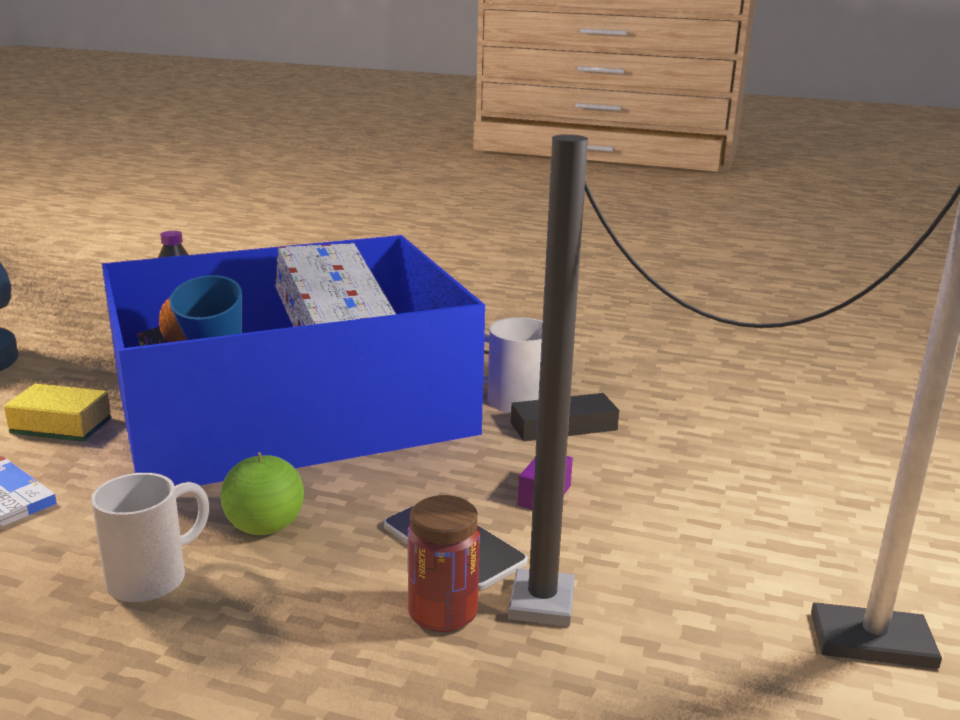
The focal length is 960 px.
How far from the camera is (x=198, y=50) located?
463.8 centimetres

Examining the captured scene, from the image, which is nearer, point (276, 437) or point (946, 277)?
point (946, 277)

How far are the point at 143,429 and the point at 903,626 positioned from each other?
2.485ft

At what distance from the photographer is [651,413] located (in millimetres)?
1239

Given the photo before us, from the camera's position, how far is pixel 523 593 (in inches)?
34.16

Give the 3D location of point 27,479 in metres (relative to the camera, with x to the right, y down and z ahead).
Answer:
(-0.488, 0.129, 1.033)

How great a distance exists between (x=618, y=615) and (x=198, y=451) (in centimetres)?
48.0

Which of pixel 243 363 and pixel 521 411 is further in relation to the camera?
pixel 521 411

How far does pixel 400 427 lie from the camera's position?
112.5 centimetres

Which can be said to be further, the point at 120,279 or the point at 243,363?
the point at 120,279

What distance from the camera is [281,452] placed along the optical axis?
1.08 meters

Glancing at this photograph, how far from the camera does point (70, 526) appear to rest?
974 mm

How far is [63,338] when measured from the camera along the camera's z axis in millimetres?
1421

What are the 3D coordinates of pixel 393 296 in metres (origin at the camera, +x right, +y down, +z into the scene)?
(-0.125, -0.092, 1.384)

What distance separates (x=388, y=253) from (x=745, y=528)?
0.63 metres

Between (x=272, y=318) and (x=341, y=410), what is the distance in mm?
295

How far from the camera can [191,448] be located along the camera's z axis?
1031 mm
